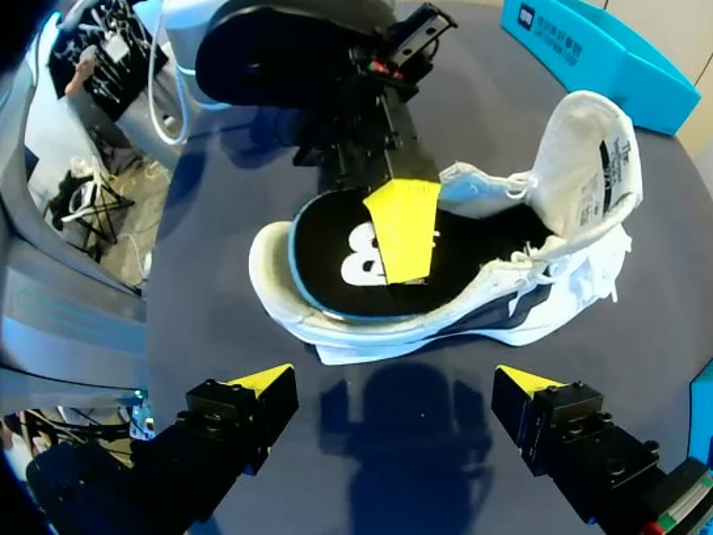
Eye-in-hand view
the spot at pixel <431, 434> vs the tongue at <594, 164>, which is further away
I think the spot at pixel <431, 434>.
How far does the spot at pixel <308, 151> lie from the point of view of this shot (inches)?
It's about 6.2 inches away.
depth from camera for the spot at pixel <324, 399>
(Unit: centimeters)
Looks like 20.5 centimeters.
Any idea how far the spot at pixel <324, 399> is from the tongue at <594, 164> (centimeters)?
It comes to 23.7 centimeters.
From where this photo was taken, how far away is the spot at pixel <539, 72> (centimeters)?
Depth: 30.5 centimeters.
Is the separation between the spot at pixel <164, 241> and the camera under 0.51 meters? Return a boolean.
True
